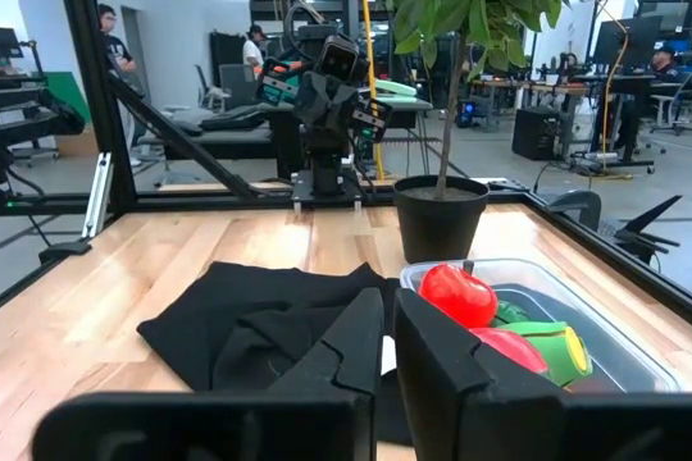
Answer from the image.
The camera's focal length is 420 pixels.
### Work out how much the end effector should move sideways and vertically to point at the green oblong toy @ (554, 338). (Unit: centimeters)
11.5 cm right, 9.5 cm down

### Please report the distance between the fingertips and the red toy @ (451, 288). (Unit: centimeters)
~18.1 cm

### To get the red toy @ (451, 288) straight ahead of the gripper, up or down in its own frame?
down

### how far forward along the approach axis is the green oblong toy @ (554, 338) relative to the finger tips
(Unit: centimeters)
~12.2 cm

